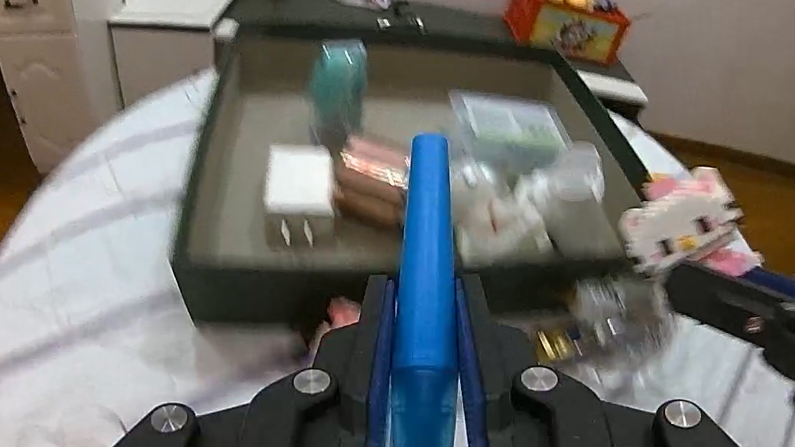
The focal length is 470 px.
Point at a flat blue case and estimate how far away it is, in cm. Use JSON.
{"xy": [425, 275], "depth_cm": 11.9}
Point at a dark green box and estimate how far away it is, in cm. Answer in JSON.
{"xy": [224, 269], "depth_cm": 18.2}
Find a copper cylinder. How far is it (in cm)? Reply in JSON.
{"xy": [368, 183], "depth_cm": 25.8}
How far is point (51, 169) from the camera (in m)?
1.076
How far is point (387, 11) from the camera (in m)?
1.261
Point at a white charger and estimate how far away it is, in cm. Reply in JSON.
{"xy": [300, 193], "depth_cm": 26.1}
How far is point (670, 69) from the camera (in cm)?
160.6
